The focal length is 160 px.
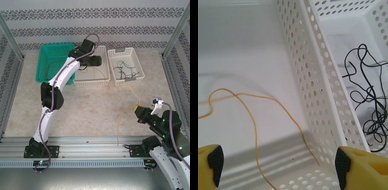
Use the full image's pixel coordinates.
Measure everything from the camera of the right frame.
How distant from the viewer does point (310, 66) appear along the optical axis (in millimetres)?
229

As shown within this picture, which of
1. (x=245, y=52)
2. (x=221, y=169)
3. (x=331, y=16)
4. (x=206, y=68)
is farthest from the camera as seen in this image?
(x=331, y=16)

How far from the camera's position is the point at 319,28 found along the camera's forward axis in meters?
0.221

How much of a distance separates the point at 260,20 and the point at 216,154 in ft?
0.839

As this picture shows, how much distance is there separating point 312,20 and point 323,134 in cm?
16.5

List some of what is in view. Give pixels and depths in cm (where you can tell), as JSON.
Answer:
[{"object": "perforated wall", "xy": [312, 79], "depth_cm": 23.2}, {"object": "thin yellow-orange cable", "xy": [246, 106]}]

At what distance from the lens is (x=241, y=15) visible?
0.264 m

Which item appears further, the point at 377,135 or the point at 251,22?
the point at 377,135

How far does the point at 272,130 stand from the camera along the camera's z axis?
25.2 cm

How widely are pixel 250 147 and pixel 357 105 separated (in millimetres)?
218

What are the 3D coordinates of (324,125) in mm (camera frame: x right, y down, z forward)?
(45, 44, 229)

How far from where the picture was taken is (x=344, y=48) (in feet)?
1.091

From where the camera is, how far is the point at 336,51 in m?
0.324

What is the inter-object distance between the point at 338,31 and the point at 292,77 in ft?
0.492

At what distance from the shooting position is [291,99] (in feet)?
0.891

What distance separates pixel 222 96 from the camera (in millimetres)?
233

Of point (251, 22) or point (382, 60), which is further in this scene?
point (382, 60)

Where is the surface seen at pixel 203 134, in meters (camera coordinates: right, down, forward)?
(-0.130, 0.058, 0.215)
